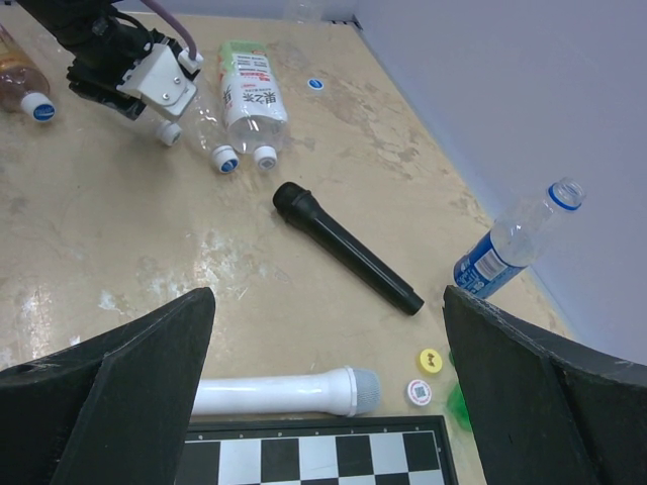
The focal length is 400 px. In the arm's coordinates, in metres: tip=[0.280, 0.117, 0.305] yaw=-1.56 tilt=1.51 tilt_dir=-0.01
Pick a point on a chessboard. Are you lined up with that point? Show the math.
Chessboard: at (356, 450)
Going straight down, the gripper lands at: (247, 436)
Gap right in the picture ~ 0.104 m
Gap up in the picture ~ -0.006 m
Picture right, in the arm's axes = (cos(yaw), sin(yaw)) = (cos(-1.56), sin(-1.56)) = (0.011, -1.000)
Picture up, in the arm's axes = (-sin(yaw), cos(yaw)) = (1.000, 0.011)
Move = gap right * picture right + gap up * picture up = 0.104 * (0.011, -1.000) + (-0.006) * (1.000, 0.011) = (-0.005, -0.104) m
New position = tip + move = (0.280, 0.117) + (-0.005, -0.104) = (0.275, 0.013) m
Length of the move = sqrt((-0.005)**2 + (-0.104)**2) = 0.104 m
Lined up (within 0.02 m)? 0.104 >= 0.02, so no
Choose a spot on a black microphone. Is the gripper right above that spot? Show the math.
Black microphone: at (295, 202)
Going straight down, the gripper lands at: (247, 436)
Gap right in the picture ~ 0.025 m
Gap up in the picture ~ 0.265 m
Picture right, in the arm's axes = (cos(yaw), sin(yaw)) = (cos(-1.56), sin(-1.56)) = (0.011, -1.000)
Picture up, in the arm's axes = (-sin(yaw), cos(yaw)) = (1.000, 0.011)
Move = gap right * picture right + gap up * picture up = 0.025 * (0.011, -1.000) + 0.265 * (1.000, 0.011) = (0.265, -0.022) m
New position = tip + move = (0.280, 0.117) + (0.265, -0.022) = (0.545, 0.095) m
Length of the move = sqrt(0.265**2 + (-0.022)**2) = 0.266 m
Lined up (within 0.02 m)? 0.266 >= 0.02, so no
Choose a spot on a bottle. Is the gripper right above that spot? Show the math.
Bottle: at (518, 237)
Going straight down, the gripper lands at: (247, 436)
Gap right in the picture ~ 0.228 m
Gap up in the picture ~ 0.165 m
Picture right, in the arm's axes = (cos(yaw), sin(yaw)) = (cos(-1.56), sin(-1.56)) = (0.011, -1.000)
Picture up, in the arm's axes = (-sin(yaw), cos(yaw)) = (1.000, 0.011)
Move = gap right * picture right + gap up * picture up = 0.228 * (0.011, -1.000) + 0.165 * (1.000, 0.011) = (0.168, -0.226) m
New position = tip + move = (0.280, 0.117) + (0.168, -0.226) = (0.448, -0.109) m
Length of the move = sqrt(0.168**2 + (-0.226)**2) = 0.282 m
Lined up (within 0.02 m)? 0.282 >= 0.02, so no
